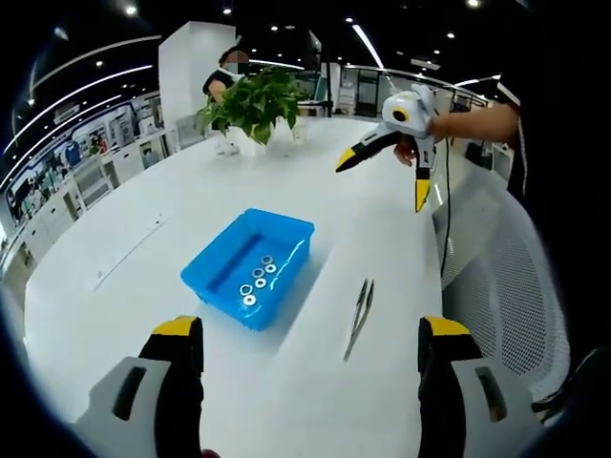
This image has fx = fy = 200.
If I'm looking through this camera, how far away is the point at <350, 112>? It's 5.76 m away.
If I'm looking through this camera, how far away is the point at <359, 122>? It's 1.45 m away.
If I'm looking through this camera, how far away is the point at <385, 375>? It's 0.17 m away.
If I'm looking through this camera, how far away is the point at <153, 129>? It's 2.25 m away.
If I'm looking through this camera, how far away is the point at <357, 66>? It's 4.72 m away.
